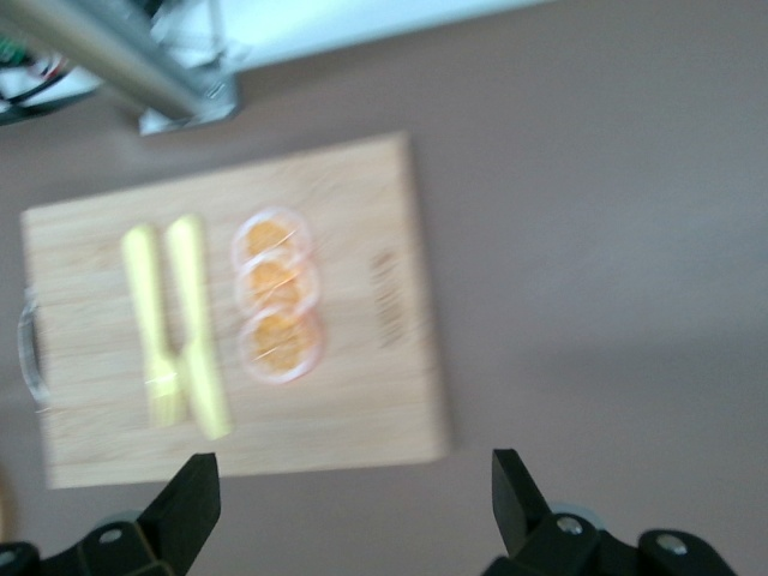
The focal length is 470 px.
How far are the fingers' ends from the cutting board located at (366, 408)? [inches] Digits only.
7.3
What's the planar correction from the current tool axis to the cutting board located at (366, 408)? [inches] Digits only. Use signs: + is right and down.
[-0.1, 2.0]
